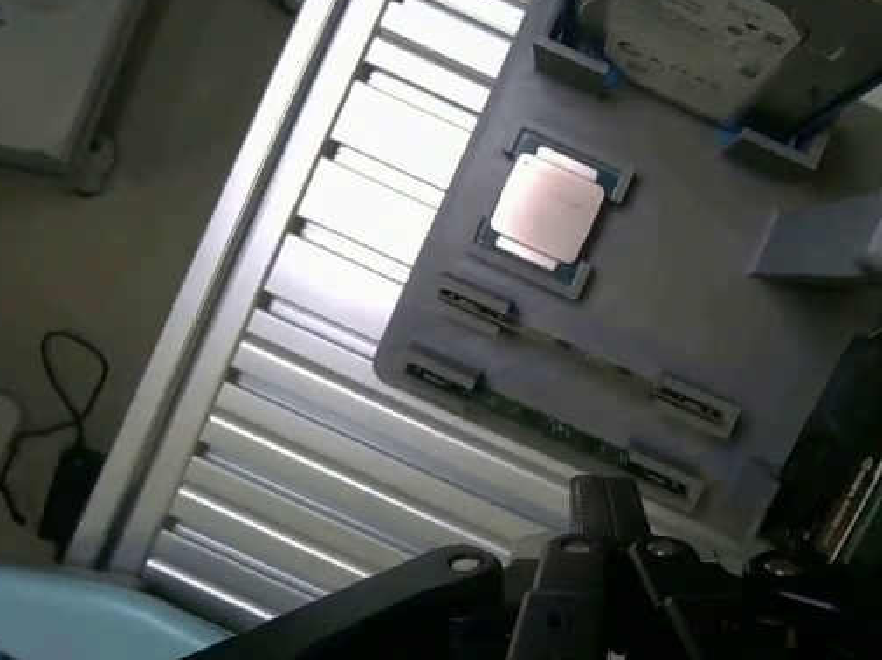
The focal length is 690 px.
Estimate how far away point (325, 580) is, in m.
0.34
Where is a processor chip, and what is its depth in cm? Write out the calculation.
Pixel: (552, 198)
Edge pixels: (524, 259), (570, 159)
Size in the image = √((570 - 524)² + (259 - 159)²) = 110 px
Real size ≈ 4.9 cm
Depth = focal length · real size / size in the image = 690 · 4.9 / 110 = 30.7 cm
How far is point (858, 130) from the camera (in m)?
0.31
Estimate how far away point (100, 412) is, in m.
1.21
